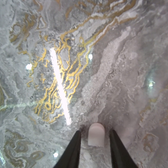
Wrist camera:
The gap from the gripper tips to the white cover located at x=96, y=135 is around 6 mm.
